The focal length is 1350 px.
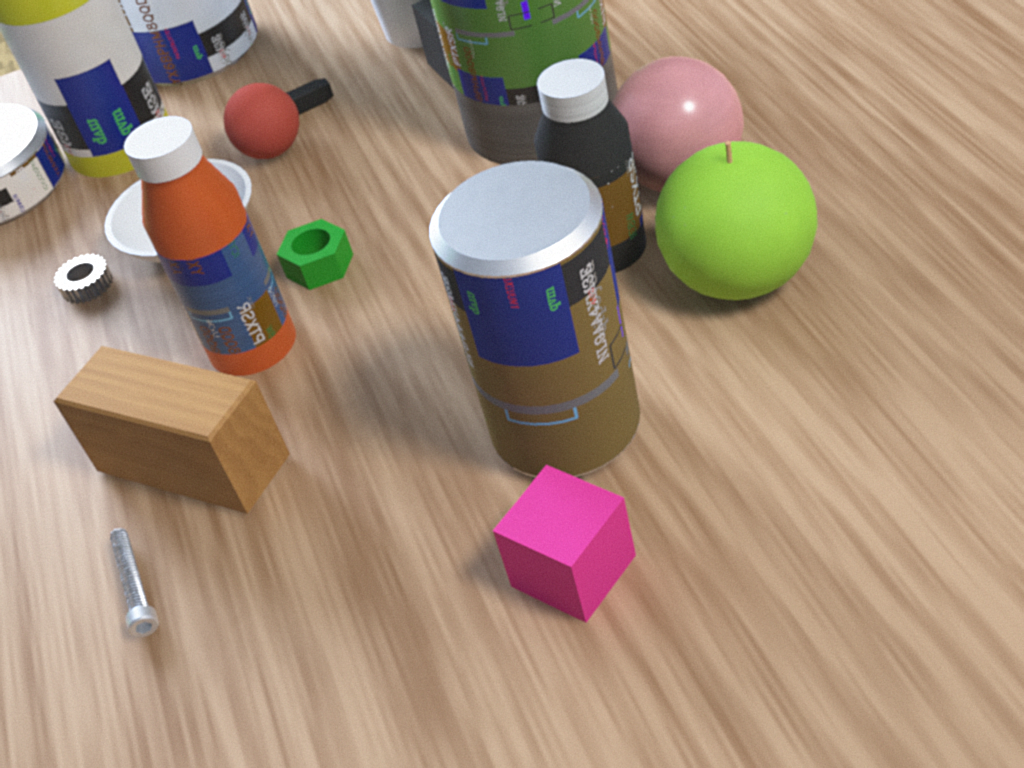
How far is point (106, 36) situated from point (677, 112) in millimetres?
332

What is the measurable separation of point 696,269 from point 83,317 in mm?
329

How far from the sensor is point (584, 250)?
0.489 m

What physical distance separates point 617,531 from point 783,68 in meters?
0.345

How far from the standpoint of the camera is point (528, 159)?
2.371 ft

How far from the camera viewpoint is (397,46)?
841mm

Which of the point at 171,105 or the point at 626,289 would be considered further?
the point at 171,105

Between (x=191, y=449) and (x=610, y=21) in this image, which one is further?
(x=610, y=21)

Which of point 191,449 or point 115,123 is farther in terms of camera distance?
point 115,123

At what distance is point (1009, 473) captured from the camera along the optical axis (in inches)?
20.70

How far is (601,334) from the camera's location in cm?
51.9

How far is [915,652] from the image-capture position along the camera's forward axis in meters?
0.480

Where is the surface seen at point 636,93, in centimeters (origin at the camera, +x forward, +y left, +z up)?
(64.7, -6.0, 14.0)

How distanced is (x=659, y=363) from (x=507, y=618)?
0.478 ft

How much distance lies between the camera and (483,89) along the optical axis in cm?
69.8

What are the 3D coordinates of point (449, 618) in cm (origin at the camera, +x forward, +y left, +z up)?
(52.9, 2.5, -9.2)

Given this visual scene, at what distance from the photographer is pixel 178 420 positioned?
0.564 metres
